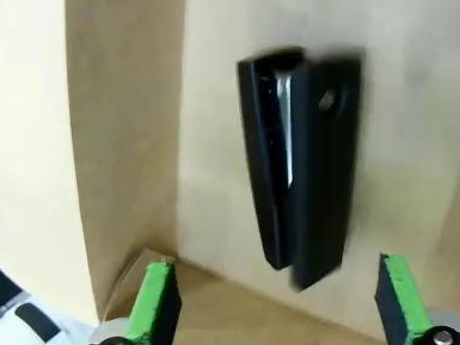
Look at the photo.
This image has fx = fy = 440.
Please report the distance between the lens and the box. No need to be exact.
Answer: 212 mm
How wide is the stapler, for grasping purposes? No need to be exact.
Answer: 53 mm
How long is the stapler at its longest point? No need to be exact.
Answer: 129 mm
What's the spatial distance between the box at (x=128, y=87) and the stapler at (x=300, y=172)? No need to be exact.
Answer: 96 mm
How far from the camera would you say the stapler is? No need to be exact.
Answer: 198 mm
